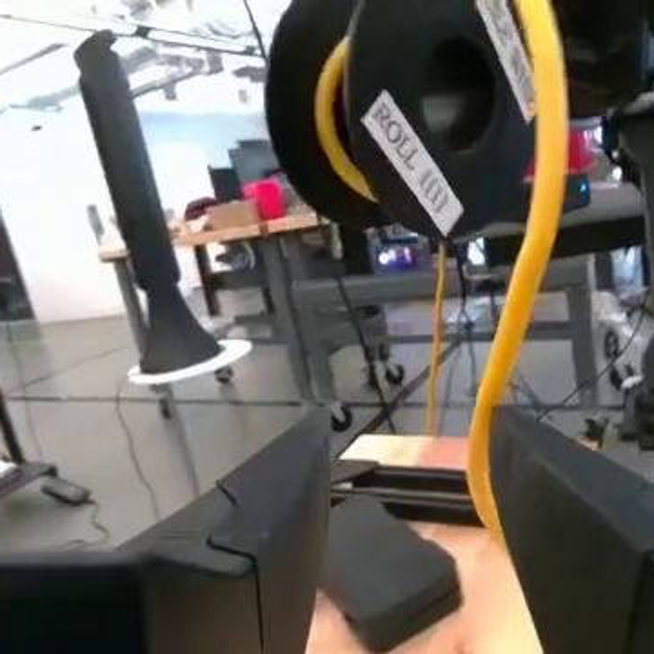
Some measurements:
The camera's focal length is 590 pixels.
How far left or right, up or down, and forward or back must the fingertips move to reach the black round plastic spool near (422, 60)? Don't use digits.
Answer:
zero centimetres to the right / seven centimetres up / five centimetres forward
